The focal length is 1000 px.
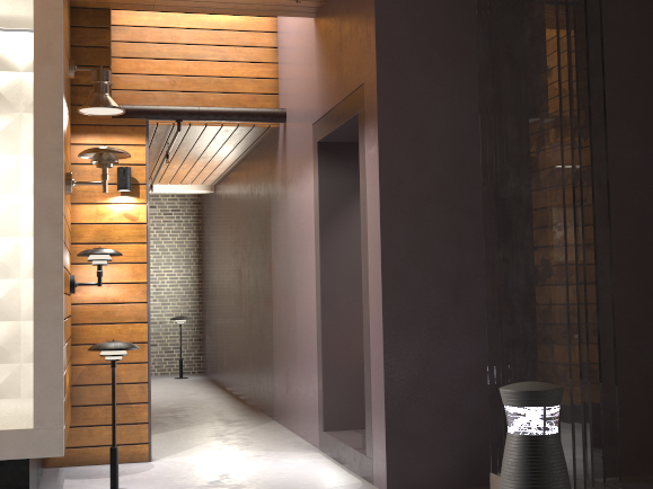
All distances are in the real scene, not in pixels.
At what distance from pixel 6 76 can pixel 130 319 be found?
1803 mm

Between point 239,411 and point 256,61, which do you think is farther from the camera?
point 239,411

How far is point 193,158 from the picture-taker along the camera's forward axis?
10231 mm

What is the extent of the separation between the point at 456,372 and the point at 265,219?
3.97 meters

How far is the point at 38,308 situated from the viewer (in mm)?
4944

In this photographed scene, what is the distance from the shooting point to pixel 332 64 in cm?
659

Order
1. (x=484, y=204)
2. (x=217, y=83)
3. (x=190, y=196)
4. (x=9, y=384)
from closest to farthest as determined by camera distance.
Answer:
(x=484, y=204) → (x=9, y=384) → (x=217, y=83) → (x=190, y=196)

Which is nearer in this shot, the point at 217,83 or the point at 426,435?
the point at 426,435

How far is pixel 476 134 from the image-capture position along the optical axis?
5675 millimetres

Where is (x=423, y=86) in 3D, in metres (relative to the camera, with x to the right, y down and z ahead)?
(0.55, -0.90, 5.62)

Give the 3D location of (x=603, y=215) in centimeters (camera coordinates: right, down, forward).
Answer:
(128, -13, 458)

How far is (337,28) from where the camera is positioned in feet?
21.1

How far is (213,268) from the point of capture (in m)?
13.2

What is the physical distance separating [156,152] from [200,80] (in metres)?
1.64

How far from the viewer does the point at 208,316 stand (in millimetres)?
13892

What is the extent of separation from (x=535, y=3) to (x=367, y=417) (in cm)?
253

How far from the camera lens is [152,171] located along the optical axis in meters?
11.3

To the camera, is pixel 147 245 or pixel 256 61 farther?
pixel 256 61

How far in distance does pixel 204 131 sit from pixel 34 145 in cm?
366

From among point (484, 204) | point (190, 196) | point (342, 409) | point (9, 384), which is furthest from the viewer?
point (190, 196)

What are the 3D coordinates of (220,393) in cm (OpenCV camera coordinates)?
(-120, 170, 1142)

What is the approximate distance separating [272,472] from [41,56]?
2850 mm

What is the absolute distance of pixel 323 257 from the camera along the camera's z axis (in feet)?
23.0
